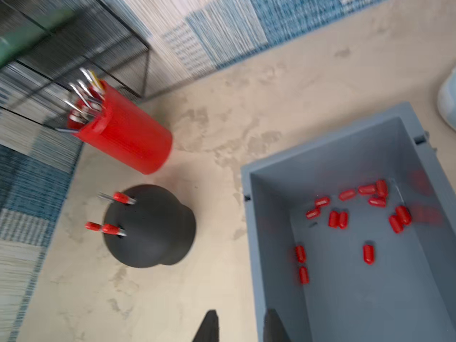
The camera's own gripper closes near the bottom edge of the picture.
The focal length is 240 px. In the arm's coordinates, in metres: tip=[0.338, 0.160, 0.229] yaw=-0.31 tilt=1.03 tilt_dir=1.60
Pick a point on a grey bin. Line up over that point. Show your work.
Grey bin: pixel (378, 323)
Going straight down, the gripper lands at: (339, 324)
Offset right in the picture ≈ 0.038 m
Offset up in the picture ≈ 0.002 m
Picture right, in the arm's axes = (cos(yaw), sin(yaw)) = (cos(-0.31), sin(-0.31)) = (0.952, -0.305)
Picture up, in the arm's axes = (-sin(yaw), cos(yaw)) = (0.305, 0.952)
Move = offset right · picture right + offset up · picture up = 0.038 · (0.952, -0.305) + 0.002 · (0.305, 0.952) = (0.037, -0.010) m
New position = tip + move = (0.338, 0.160) + (0.037, -0.010) = (0.375, 0.150) m
Distance to move = √(0.037² + (-0.010)²) = 0.038 m
Lined up to begin with (within 0.02 m)? 0.038 ≥ 0.02, so no
